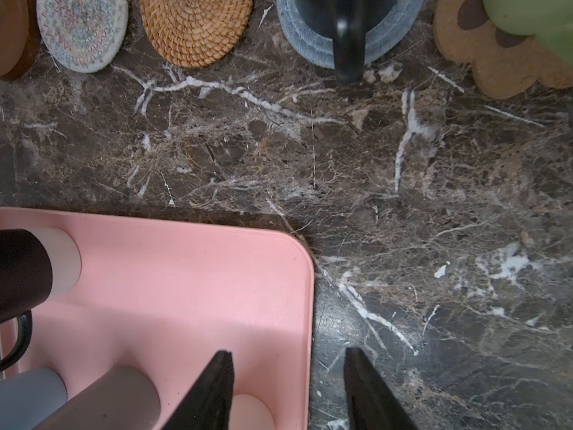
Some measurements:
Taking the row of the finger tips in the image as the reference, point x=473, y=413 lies below it.
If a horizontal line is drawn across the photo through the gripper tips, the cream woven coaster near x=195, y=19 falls above it.
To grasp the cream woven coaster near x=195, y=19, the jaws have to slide left.
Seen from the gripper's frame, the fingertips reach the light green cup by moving 137 millimeters to the right, 117 millimeters up and 106 millimeters forward.
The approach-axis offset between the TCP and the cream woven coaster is 207 millimeters.
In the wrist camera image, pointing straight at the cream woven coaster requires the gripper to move up.
